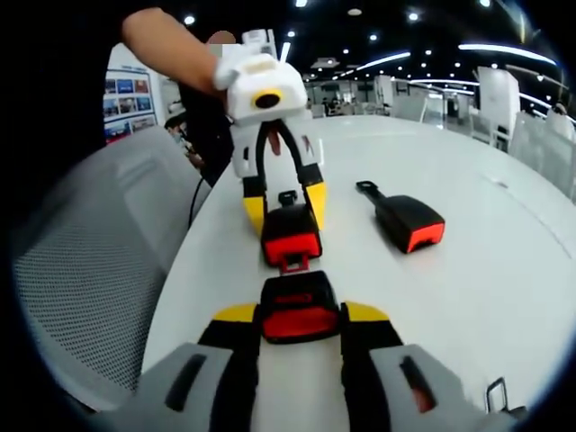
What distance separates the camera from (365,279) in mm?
141

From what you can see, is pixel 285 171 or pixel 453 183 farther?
pixel 285 171

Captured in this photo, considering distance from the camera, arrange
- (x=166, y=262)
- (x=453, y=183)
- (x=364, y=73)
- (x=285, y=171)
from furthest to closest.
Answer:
(x=364, y=73), (x=285, y=171), (x=453, y=183), (x=166, y=262)

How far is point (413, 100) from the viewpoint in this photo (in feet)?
3.550

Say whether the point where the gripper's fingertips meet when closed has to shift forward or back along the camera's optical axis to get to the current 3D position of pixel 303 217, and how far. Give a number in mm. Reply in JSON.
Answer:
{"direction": "forward", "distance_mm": 51}

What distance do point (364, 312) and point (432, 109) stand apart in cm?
637.0

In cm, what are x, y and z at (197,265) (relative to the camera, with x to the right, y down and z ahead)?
(-10.7, 5.0, 18.6)

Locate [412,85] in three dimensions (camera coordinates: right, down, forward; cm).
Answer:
(368.1, -421.7, 393.0)

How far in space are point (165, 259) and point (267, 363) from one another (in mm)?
203

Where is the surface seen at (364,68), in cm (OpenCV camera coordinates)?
(223.6, -481.6, 431.1)

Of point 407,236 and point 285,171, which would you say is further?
point 285,171

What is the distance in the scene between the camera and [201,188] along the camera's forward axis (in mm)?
364

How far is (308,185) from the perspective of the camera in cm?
18.9

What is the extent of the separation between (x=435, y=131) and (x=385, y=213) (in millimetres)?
920

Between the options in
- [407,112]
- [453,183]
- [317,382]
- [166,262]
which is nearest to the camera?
[317,382]

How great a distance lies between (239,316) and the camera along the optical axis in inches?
3.41

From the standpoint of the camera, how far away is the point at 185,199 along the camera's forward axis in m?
0.307

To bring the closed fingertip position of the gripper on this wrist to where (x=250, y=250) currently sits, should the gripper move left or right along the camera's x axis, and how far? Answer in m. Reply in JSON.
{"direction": "left", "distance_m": 0.050}

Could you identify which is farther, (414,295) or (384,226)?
(384,226)

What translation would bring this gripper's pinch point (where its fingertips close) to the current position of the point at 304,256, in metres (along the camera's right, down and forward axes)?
(0.004, -0.031, 0.032)

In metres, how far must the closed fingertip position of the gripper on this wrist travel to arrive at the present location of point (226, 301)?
0.065

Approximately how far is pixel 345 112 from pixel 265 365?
245.34 inches

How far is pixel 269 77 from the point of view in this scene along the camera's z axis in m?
0.123

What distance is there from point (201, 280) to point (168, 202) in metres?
0.172

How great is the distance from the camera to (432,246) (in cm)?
15.1

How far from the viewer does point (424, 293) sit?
0.114m

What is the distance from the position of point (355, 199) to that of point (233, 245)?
0.543 feet
